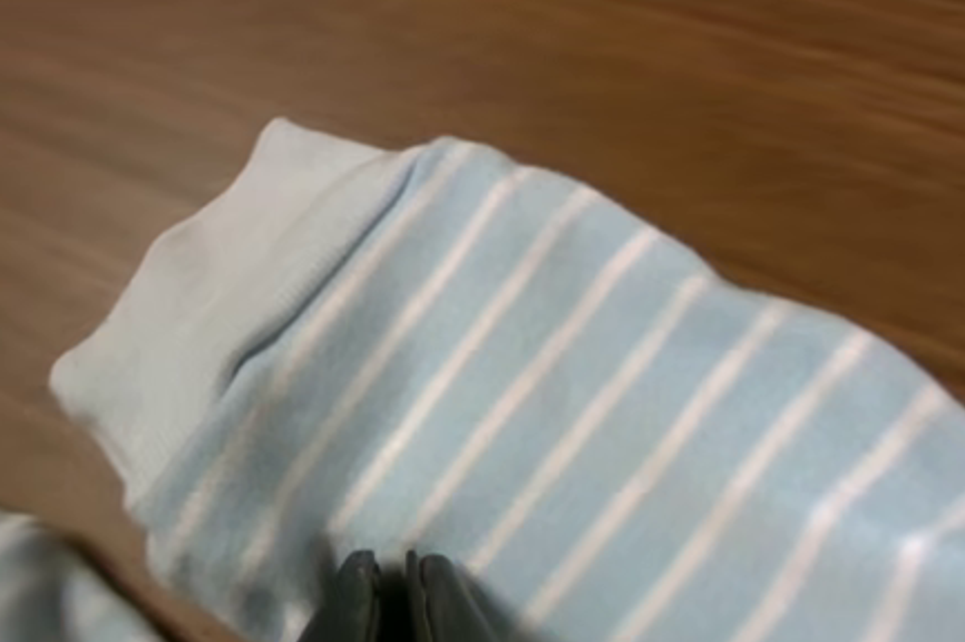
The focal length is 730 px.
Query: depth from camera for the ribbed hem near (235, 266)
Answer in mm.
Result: Depth: 123 mm.
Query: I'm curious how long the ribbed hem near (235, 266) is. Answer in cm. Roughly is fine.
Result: Approximately 7 cm.
